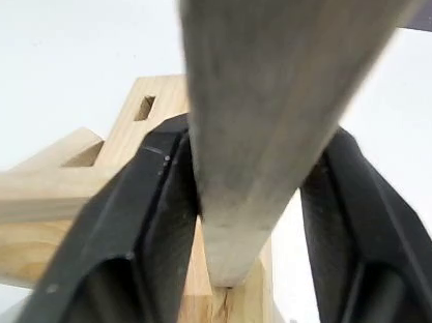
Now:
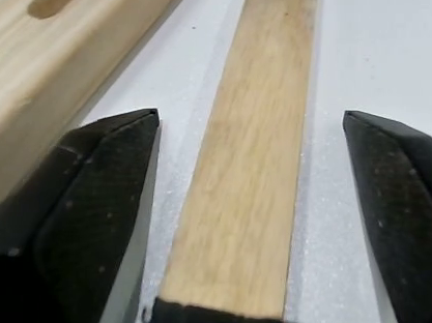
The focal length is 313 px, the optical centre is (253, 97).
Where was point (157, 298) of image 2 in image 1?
out of view
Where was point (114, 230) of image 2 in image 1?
on the gripper
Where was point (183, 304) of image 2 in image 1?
out of view
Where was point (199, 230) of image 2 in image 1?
out of view
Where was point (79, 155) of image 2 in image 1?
on the gripper
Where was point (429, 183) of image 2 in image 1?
on the gripper
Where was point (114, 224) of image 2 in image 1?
on the gripper
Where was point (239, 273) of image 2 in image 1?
out of view
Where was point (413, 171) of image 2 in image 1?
on the gripper
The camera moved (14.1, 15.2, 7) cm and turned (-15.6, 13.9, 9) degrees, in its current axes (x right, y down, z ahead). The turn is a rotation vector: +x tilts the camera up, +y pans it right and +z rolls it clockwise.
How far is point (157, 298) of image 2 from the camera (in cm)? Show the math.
In image 1: out of view, so can't triangulate
Depth by eye ≈ 6.7 cm
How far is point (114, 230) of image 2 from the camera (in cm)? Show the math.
In image 1: it moves with the camera, so can't triangulate
Depth by eye ≈ 7.3 cm
